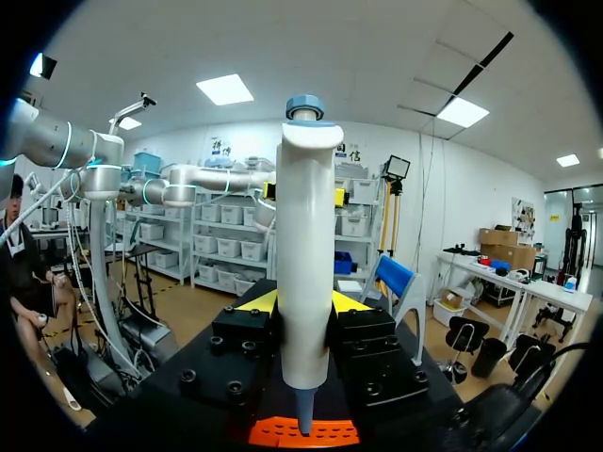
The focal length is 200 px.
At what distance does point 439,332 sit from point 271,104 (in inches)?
139.46

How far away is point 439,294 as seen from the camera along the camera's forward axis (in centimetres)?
246.2

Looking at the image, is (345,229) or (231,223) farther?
(231,223)

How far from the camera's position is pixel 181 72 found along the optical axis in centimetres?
142.9

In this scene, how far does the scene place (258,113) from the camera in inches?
103.95

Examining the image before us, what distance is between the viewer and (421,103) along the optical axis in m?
1.825

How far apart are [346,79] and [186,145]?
9.510 ft

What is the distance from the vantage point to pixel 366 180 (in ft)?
7.035

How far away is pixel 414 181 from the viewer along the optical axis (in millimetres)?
2606

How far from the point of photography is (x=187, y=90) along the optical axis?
183.8 centimetres

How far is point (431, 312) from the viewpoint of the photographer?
2.090m

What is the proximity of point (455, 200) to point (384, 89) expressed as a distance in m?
2.055

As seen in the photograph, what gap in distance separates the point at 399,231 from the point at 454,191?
1.230 m

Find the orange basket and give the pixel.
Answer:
(334,435)

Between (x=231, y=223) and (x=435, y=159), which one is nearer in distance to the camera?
(x=231, y=223)

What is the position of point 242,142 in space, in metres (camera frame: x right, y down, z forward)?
(-0.992, -1.220, 2.854)

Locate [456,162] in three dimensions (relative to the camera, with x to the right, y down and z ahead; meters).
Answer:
(2.529, -0.969, 2.526)

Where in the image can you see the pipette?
[303, 236]

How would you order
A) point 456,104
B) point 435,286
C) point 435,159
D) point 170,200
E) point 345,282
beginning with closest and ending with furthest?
point 170,200, point 345,282, point 456,104, point 435,286, point 435,159
